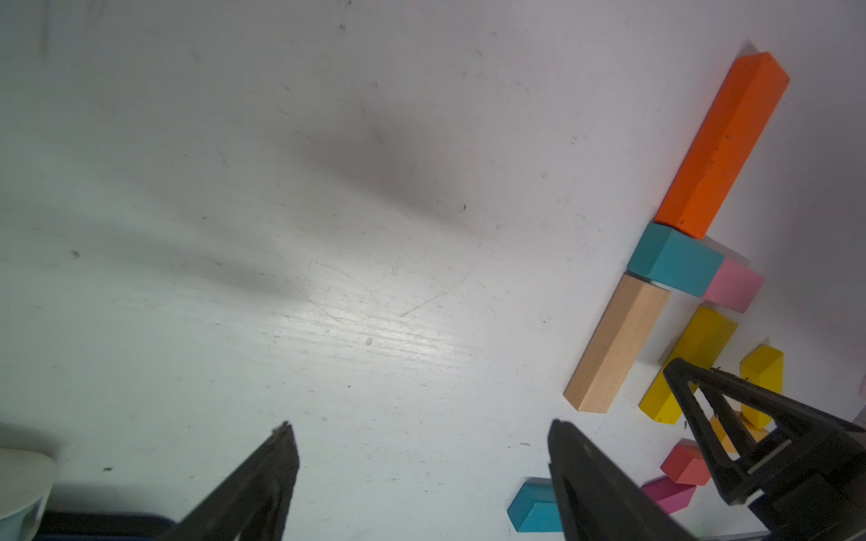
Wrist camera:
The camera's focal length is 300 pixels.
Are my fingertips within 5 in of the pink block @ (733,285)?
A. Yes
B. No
B
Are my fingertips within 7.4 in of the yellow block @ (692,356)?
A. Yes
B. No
B
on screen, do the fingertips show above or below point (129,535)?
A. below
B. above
B
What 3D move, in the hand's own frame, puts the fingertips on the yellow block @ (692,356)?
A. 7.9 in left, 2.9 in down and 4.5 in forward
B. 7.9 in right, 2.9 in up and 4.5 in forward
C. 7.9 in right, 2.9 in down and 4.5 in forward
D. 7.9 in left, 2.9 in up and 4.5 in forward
C
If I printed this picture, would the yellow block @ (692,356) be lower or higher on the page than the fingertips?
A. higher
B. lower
A
